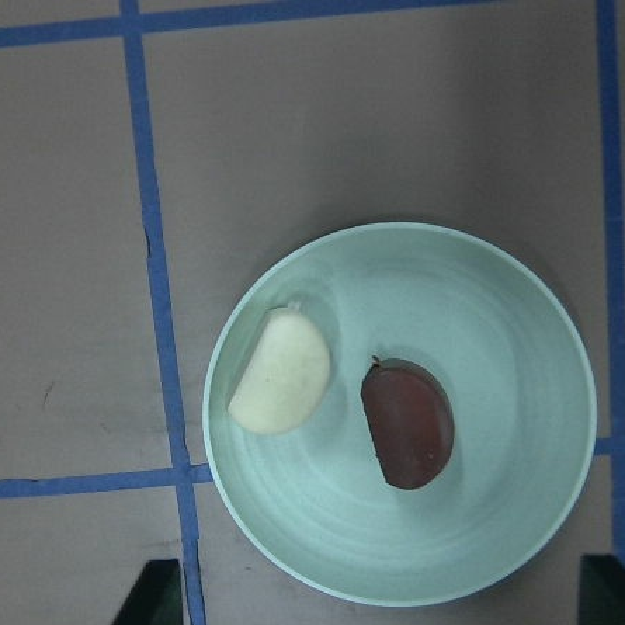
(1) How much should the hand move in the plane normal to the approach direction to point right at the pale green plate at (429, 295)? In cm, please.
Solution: It's 4.2 cm to the right and 6.1 cm up in the gripper's frame.
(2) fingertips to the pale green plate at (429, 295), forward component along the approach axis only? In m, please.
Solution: Looks like 0.191 m.
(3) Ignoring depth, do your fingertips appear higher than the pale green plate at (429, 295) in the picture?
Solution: No.
